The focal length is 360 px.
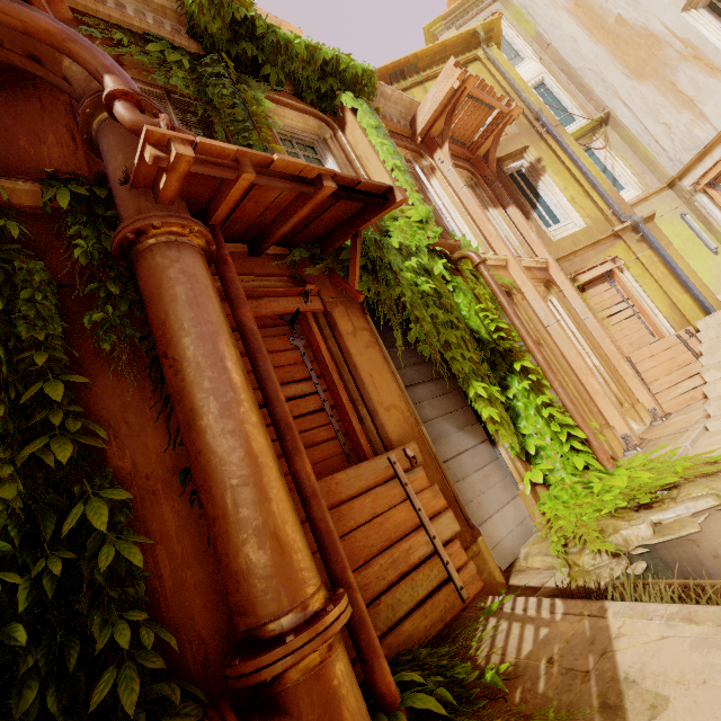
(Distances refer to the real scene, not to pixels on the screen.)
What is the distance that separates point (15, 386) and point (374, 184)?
3110mm

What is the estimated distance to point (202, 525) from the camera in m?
2.42

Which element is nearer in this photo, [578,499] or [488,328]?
[578,499]

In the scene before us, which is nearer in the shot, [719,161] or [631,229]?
[631,229]

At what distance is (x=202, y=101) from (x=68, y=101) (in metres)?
2.15

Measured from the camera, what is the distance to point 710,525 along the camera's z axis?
3.31 metres

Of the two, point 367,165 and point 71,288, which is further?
point 367,165

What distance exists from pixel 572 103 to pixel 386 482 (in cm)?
1791

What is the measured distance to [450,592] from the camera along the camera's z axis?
3.40m

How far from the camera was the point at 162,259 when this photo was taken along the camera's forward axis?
2561 millimetres

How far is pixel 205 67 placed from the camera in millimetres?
5656

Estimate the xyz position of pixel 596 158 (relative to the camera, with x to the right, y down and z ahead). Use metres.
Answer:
(9.28, -7.95, 14.17)

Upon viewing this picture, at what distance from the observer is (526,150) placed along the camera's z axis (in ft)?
36.6

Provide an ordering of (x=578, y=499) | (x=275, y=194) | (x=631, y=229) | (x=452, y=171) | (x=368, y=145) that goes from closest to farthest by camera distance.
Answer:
(x=275, y=194) → (x=578, y=499) → (x=368, y=145) → (x=452, y=171) → (x=631, y=229)

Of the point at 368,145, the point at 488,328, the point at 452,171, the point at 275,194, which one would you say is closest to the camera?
the point at 275,194

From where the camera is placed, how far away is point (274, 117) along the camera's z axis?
19.8ft

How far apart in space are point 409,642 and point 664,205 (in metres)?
15.9

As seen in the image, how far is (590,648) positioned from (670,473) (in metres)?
3.17

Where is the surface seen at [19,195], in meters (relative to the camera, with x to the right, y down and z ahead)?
(-2.62, -1.27, 2.78)

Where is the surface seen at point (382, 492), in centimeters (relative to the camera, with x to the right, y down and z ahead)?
(22, 130, 354)

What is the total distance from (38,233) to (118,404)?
1.55m

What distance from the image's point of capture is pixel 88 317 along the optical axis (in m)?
2.52

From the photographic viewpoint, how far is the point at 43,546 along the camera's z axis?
189cm
